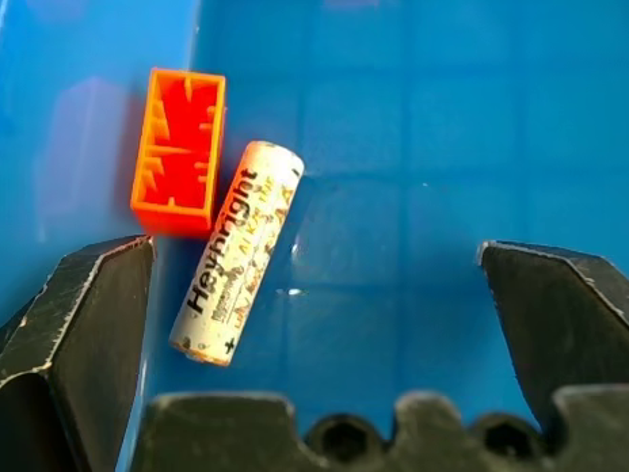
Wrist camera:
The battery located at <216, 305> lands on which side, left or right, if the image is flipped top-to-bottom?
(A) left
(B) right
(A)
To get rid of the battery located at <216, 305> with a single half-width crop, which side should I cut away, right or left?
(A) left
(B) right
(A)
